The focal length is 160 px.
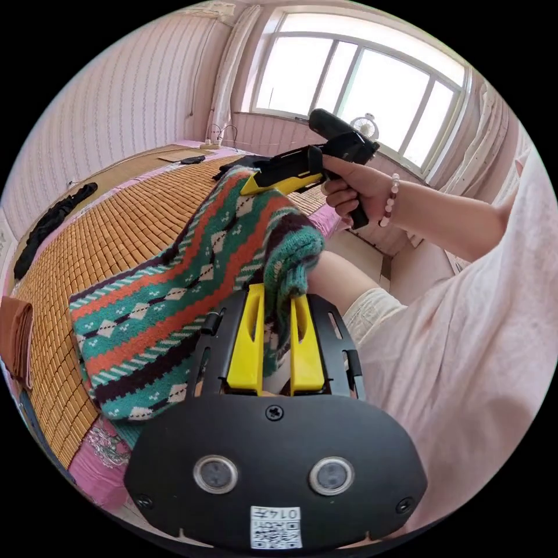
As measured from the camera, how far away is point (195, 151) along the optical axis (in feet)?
3.626

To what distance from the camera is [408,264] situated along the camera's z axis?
141.4 cm

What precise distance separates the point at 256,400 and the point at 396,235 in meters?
2.245

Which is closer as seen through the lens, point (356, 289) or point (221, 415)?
point (221, 415)

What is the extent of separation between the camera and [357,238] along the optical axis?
1986 millimetres

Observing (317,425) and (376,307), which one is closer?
(317,425)

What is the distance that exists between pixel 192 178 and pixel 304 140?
4.807 ft

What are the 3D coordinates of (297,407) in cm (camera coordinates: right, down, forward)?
(0.6, 4.2, 4.7)

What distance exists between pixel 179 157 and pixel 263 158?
79.5cm

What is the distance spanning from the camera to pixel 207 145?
47.04 inches

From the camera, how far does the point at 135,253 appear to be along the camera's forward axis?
0.397 m

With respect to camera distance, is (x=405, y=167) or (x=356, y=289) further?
(x=405, y=167)

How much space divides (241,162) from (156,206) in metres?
0.540

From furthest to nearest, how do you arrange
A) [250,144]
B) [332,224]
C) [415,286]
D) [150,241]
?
[250,144] > [415,286] > [332,224] > [150,241]

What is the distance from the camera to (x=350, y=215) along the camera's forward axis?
219 mm

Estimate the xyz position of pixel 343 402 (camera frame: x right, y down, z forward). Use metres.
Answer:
(0.023, 0.043, 0.048)

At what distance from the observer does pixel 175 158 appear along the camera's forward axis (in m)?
0.934

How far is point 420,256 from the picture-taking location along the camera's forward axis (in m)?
1.218

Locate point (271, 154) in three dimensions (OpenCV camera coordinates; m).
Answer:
(-0.122, -1.654, 1.699)

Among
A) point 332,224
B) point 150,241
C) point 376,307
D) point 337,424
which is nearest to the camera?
point 337,424

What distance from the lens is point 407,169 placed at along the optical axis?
1.125 meters

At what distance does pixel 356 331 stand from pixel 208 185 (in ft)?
2.974

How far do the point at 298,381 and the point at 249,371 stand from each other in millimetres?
22
